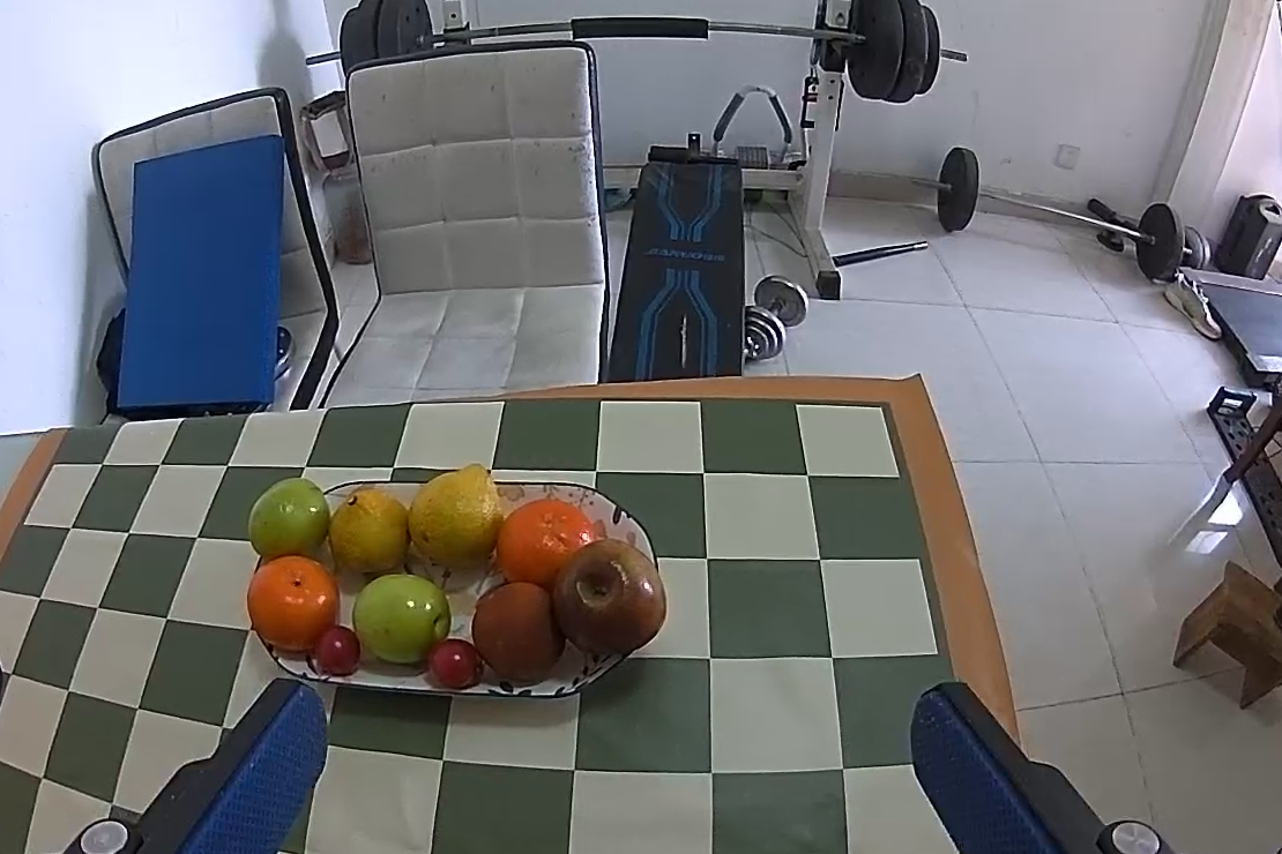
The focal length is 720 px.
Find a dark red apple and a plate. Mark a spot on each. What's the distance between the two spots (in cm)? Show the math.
Dark red apple: pixel (605, 597), depth ≈ 37.4 cm
Plate: pixel (586, 675), depth ≈ 40.5 cm
Gap in the image plane ≈ 5.3 cm
Depth gap = 40.5 − 37.4 = 3.1 cm
Distance = √(gap in the image plane² + depth gap²) = √(5.3² + 3.1²) = 6.1 cm
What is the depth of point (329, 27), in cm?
175.8
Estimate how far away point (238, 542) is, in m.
0.494
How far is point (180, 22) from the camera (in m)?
1.066
